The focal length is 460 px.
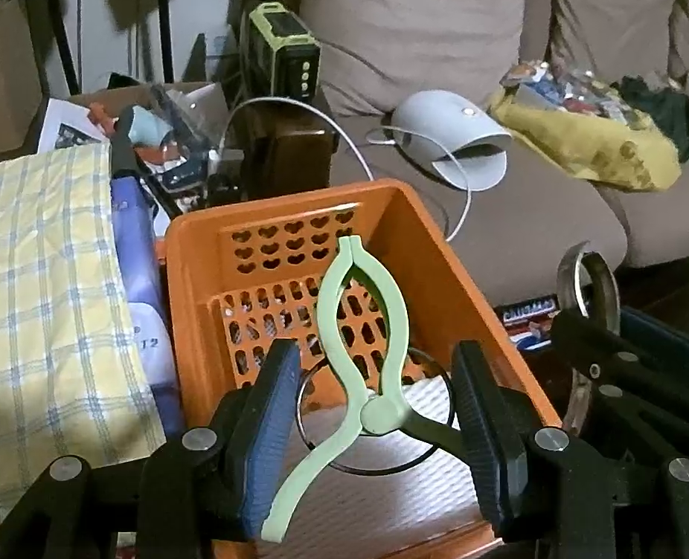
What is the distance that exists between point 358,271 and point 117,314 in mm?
232

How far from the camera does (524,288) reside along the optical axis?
0.683 meters

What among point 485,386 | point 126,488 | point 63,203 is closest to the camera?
point 126,488

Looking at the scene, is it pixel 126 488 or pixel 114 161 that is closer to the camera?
pixel 126 488

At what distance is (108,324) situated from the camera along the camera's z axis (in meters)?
0.285

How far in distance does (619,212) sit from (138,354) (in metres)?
0.864

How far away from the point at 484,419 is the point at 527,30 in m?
1.162

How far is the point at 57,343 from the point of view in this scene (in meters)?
0.263

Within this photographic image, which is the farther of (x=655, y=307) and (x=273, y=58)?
(x=655, y=307)

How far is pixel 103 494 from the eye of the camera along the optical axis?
0.220ft

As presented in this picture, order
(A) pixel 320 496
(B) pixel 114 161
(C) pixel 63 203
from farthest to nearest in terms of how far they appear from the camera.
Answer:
(B) pixel 114 161
(C) pixel 63 203
(A) pixel 320 496

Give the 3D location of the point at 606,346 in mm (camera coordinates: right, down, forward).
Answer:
(88, 24, 137)

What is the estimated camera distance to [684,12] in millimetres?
1015

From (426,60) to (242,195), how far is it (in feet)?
1.609

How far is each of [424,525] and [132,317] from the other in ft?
0.840

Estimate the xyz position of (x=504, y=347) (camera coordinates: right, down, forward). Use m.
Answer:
(0.118, 0.052, 0.326)

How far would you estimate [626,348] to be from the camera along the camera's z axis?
130 mm

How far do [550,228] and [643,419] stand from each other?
683 millimetres

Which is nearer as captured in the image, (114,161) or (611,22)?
(114,161)

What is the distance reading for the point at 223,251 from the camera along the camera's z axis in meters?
0.431

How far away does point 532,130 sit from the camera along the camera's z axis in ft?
2.749

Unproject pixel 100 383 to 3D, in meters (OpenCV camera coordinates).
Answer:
(-0.149, 0.067, 0.248)

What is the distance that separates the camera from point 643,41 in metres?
1.000
